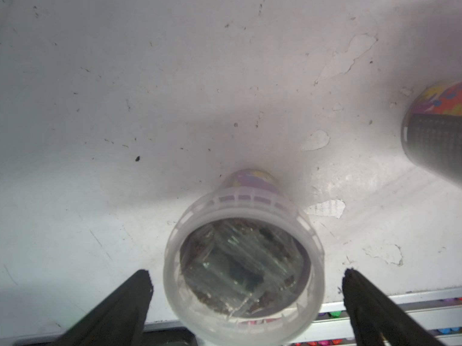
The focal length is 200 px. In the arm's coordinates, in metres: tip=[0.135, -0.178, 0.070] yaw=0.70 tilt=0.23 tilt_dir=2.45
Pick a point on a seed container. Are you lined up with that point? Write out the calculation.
Seed container: at (243, 263)
Spot straight below the gripper: (249, 281)
Offset right in the picture ~ -0.002 m
Offset up in the picture ~ 0.013 m
Picture right, in the arm's axes = (cos(yaw), sin(yaw)) = (cos(0.70), sin(0.70)) = (0.765, 0.644)
Picture up, in the arm's axes = (-sin(yaw), cos(yaw)) = (-0.644, 0.765)
Move = offset right * picture right + offset up * picture up = -0.002 * (0.765, 0.644) + 0.013 * (-0.644, 0.765) = (-0.010, 0.009) m
Target = tip + move = (0.135, -0.178) + (-0.010, 0.009) = (0.125, -0.169) m
Length of the move = sqrt((-0.010)**2 + 0.009**2) = 0.013 m
Lined up (within 0.02 m)? 0.013 < 0.02, so yes
